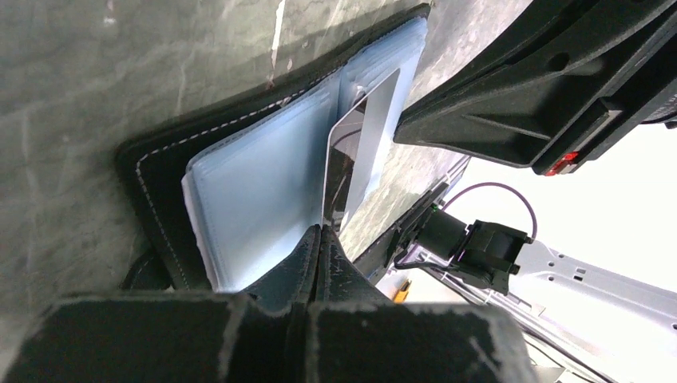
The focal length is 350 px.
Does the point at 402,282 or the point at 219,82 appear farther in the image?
the point at 402,282

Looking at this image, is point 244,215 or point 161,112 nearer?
point 161,112

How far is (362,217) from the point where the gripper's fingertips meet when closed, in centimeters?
13.3

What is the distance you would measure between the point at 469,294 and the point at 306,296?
32.50 inches

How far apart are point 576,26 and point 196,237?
17.2 centimetres

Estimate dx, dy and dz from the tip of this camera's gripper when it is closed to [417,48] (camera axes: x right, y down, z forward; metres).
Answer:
(0.041, -0.081, 0.001)

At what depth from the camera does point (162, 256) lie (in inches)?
4.14

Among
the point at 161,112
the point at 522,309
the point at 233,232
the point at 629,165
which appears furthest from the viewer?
the point at 522,309

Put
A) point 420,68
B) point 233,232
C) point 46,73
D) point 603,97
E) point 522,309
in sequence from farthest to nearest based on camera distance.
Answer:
point 522,309, point 420,68, point 603,97, point 233,232, point 46,73

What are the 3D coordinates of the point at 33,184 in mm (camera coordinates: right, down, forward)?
(-63, -2, 71)

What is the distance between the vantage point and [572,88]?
0.164 metres

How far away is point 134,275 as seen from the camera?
10.4 centimetres

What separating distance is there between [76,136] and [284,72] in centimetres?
6.5

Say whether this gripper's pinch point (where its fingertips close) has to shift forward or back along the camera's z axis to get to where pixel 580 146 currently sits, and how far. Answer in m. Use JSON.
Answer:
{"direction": "forward", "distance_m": 0.026}

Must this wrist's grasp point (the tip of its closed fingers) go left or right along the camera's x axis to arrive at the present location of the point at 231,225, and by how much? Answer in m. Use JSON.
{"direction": "left", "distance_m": 0.028}

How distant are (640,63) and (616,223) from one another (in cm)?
62.0

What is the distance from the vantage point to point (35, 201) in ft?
0.238

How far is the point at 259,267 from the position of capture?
0.465 ft

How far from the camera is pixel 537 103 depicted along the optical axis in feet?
0.576

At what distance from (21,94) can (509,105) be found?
185 millimetres

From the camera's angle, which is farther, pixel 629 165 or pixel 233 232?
pixel 629 165

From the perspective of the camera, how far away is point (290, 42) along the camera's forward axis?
0.112 meters

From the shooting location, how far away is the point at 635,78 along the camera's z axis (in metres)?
0.155

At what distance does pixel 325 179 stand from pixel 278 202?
0.021 m

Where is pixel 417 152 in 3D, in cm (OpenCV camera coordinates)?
(7.6, -3.9, 32.8)

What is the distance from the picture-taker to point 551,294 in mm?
413

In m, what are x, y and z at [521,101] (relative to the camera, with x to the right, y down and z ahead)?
(0.093, -0.047, 0.173)
